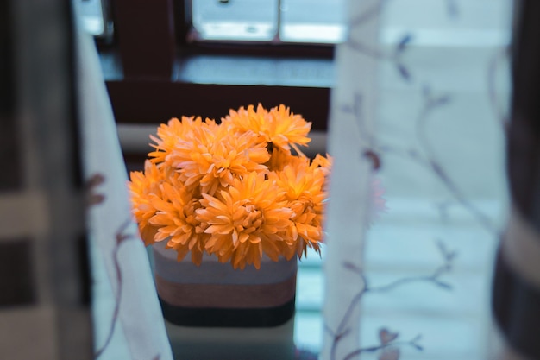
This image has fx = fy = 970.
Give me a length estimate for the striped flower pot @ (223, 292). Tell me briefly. 0.124 m.
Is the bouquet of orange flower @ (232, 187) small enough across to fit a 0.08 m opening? no
